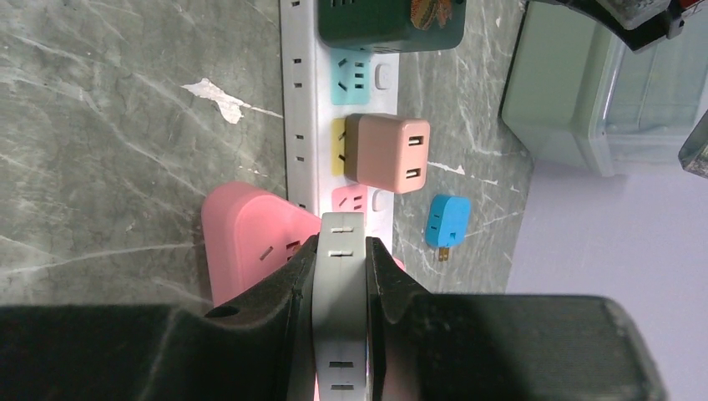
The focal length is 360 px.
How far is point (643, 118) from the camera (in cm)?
37.2
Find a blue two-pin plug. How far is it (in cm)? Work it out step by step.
Location: (451, 208)
Opposite edges: (439, 261), (453, 196)
Size in the image = sqrt((453 - 439)^2 + (261 - 196)^2) = 66 px
Actual size ≈ 7.6 cm
Distance from the camera = focal length * actual size / size in the image = 360 * 7.6 / 66 = 41.5 cm
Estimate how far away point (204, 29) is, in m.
0.176
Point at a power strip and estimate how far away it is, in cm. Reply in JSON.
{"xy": [318, 184], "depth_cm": 20.9}
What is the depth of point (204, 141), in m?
0.187
